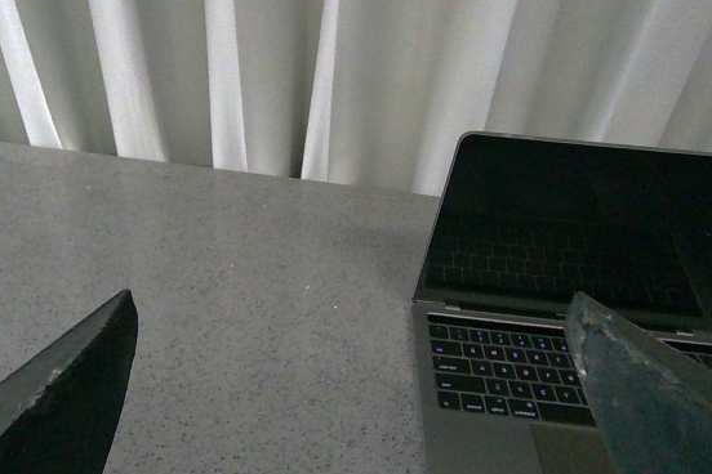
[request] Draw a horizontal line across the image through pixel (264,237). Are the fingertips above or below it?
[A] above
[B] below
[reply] B
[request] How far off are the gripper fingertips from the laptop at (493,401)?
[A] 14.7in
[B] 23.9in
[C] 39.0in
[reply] A
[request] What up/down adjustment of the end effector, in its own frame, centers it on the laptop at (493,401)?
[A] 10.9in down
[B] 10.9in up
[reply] A
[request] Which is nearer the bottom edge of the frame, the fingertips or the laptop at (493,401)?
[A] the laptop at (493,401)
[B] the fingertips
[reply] A
